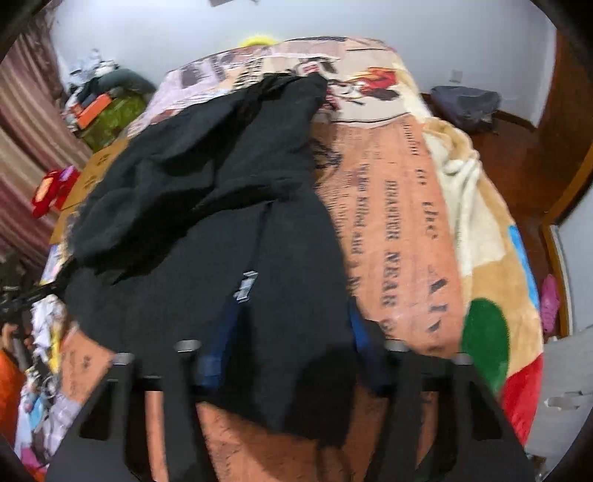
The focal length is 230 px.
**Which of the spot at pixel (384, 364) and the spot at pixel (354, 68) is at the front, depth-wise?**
The spot at pixel (384, 364)

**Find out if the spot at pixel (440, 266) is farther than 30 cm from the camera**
No

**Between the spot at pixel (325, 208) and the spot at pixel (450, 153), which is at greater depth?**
The spot at pixel (450, 153)

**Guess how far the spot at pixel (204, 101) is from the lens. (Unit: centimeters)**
About 48.6 cm

